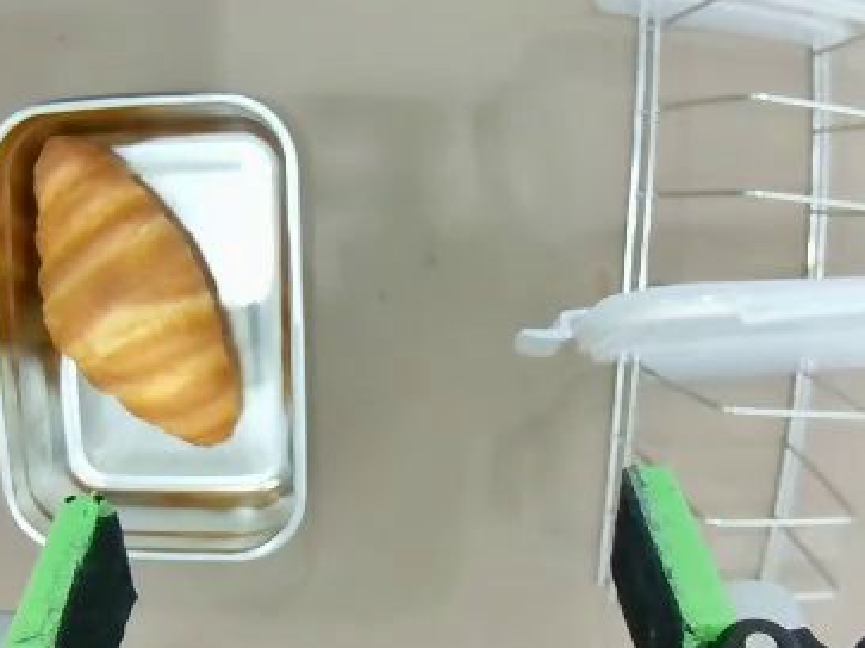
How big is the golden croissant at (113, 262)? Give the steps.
Real span ≈ 13.6 cm
Edges: (66, 136), (179, 437)
Span in the image = √((179 - 66)² + (437 - 136)²) = 322 px
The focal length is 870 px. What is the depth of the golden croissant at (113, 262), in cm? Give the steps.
Distance = focal length · real span / span in the image = 870 · 13.6 / 322 = 36.7 cm
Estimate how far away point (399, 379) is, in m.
0.387
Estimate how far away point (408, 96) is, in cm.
37.0
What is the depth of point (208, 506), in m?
0.389
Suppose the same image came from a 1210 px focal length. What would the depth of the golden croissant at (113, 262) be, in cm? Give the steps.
Distance = focal length · real span / span in the image = 1210 · 13.6 / 322 = 51.1 cm
